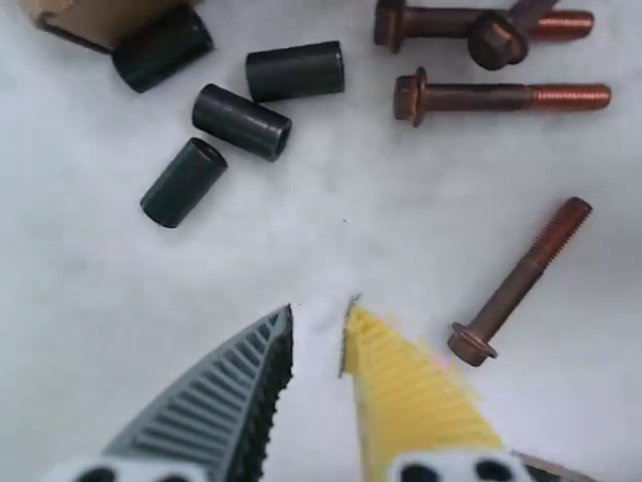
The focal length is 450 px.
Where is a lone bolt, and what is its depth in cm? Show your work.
Pixel: (517, 280)
Edge pixels: (459, 357), (583, 222)
Size in pixels = sqrt((583 - 459)^2 + (357 - 222)^2) = 183 px
True size: about 6.8 cm
Depth = focal length * true size / size in pixels = 450 * 6.8 / 183 = 16.7 cm
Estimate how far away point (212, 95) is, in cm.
16.8
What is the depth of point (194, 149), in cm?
17.0
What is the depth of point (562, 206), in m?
0.17
